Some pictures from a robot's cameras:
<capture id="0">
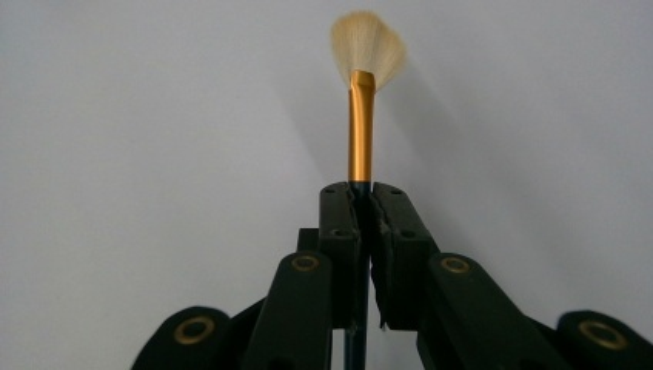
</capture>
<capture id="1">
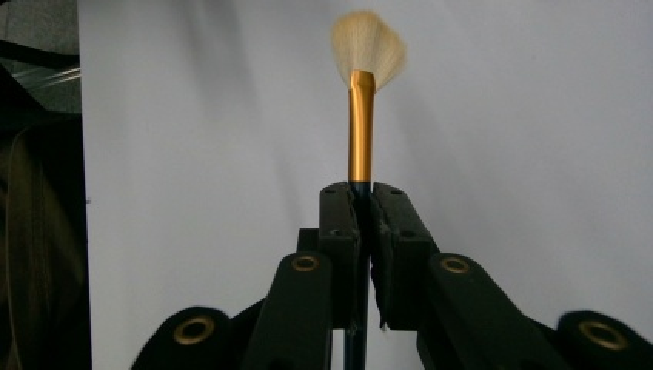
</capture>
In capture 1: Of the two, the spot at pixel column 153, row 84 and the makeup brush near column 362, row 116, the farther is the spot at pixel column 153, row 84.
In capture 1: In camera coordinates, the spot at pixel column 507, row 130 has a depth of 19.7 cm.
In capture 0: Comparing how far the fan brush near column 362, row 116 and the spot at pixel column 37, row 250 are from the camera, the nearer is the fan brush near column 362, row 116.
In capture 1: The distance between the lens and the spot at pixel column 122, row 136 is 22.2 cm.
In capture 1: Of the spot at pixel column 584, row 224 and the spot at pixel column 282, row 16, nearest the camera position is the spot at pixel column 584, row 224.
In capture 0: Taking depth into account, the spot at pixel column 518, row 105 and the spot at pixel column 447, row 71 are 3.5 cm apart.
